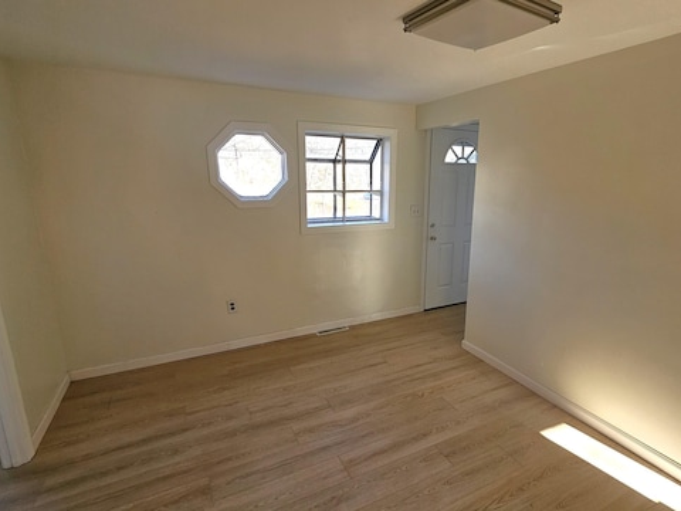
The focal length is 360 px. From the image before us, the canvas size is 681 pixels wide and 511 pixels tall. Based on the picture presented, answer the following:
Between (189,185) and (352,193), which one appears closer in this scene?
(189,185)

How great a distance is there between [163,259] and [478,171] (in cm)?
272

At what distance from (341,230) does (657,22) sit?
2.78m

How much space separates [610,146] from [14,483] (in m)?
3.74

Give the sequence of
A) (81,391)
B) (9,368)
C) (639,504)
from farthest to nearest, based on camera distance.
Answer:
(81,391), (9,368), (639,504)

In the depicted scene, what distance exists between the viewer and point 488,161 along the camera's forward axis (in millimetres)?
2872

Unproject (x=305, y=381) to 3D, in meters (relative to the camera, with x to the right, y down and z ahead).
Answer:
(-0.25, 1.00, 2.95)

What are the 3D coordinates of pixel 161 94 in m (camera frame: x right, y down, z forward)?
(-1.33, -1.22, 2.95)

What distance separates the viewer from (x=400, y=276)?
13.6 ft

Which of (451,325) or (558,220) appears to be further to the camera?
(451,325)

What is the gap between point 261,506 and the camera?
1849mm

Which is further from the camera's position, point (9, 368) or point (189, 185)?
point (189, 185)

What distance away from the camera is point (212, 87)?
3067 mm

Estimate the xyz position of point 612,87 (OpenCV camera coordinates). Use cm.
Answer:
(158, -98, 192)

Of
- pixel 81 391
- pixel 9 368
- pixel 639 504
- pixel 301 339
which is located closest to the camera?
pixel 639 504

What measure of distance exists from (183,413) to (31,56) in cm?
247

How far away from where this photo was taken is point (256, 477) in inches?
79.9

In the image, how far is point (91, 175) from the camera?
9.52 feet

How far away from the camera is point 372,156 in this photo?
12.9 feet

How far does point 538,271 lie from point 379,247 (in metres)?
1.78

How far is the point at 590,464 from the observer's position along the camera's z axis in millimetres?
1914

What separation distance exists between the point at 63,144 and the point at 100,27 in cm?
114

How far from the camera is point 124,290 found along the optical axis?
3126 mm
